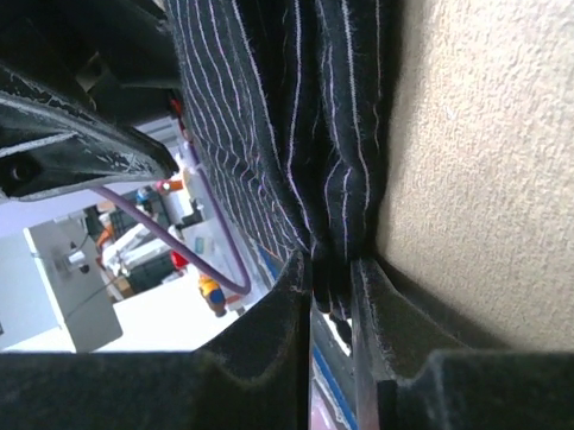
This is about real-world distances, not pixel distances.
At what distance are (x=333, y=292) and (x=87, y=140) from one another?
10.8 centimetres

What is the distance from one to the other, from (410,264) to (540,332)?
0.043 m

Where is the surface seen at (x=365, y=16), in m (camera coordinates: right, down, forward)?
(0.012, -0.031, 0.079)

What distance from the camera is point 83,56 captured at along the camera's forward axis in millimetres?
252

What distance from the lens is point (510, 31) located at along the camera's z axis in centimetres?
5.8

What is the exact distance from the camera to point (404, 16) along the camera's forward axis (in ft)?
0.256

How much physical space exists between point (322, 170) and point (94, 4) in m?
0.153

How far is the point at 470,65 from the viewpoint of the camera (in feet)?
0.222

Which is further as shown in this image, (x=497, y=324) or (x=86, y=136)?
(x=86, y=136)

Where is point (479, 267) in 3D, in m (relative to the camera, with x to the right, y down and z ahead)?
(0.034, 0.009, 0.087)

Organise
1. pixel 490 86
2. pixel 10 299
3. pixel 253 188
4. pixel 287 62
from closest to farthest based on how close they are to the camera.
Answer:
pixel 490 86 → pixel 287 62 → pixel 253 188 → pixel 10 299

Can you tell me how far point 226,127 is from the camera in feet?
0.477

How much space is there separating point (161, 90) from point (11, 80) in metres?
0.262

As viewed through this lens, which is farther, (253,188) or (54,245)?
(54,245)

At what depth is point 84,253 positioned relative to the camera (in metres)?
1.434

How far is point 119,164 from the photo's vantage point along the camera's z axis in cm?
19.6

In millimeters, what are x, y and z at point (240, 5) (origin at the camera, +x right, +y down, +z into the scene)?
(-9, -42, 105)

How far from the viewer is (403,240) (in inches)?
4.56

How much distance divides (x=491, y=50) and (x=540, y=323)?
0.042 metres

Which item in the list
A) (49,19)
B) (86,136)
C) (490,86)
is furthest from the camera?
(49,19)

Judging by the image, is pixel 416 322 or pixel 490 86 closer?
pixel 490 86

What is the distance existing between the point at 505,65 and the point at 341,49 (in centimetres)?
3.2

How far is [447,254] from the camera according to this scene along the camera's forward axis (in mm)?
97
